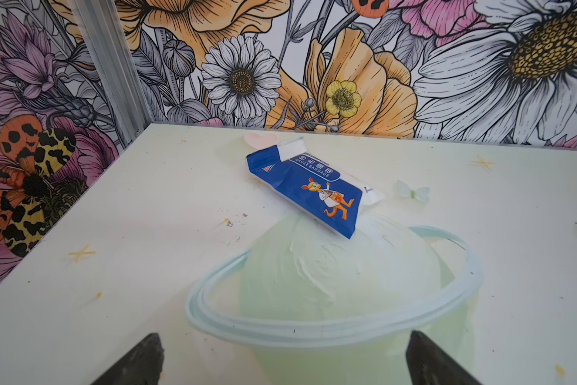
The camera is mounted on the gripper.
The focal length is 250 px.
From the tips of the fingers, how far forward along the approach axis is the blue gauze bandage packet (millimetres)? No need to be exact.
178
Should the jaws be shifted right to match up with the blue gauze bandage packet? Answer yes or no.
yes
